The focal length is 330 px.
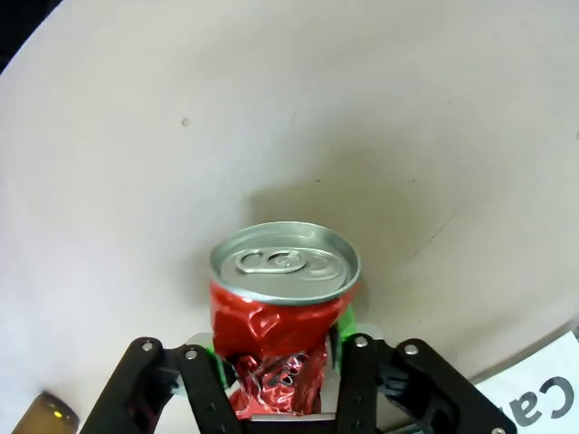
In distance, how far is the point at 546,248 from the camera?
0.140 metres

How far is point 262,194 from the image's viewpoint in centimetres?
14.2

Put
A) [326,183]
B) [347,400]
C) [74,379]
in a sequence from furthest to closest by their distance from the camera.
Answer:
[74,379] → [326,183] → [347,400]

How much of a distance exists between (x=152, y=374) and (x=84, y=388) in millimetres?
200

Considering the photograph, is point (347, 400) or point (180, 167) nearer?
point (347, 400)

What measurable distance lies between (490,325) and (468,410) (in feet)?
0.376

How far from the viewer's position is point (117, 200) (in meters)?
0.147

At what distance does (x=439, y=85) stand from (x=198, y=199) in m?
0.116

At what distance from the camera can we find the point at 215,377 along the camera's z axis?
0.089m

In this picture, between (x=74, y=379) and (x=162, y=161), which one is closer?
(x=162, y=161)

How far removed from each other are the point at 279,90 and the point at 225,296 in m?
0.082

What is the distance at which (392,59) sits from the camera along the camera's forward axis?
0.116 metres

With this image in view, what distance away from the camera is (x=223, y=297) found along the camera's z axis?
0.356ft

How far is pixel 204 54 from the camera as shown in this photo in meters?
0.120

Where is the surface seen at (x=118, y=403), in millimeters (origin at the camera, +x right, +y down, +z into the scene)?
(-47, 50, 73)

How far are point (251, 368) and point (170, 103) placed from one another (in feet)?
0.369

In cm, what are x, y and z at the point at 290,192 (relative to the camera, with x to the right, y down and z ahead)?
(0.0, -1.4, 14.0)

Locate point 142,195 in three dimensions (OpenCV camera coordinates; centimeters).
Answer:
(-7.0, -1.3, 14.5)

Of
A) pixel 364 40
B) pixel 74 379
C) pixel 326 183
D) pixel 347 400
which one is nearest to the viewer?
pixel 347 400

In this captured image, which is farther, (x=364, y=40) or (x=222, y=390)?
(x=364, y=40)

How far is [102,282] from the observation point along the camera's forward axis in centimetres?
16.7

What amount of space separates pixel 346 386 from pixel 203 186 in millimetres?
101

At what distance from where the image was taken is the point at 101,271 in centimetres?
16.4
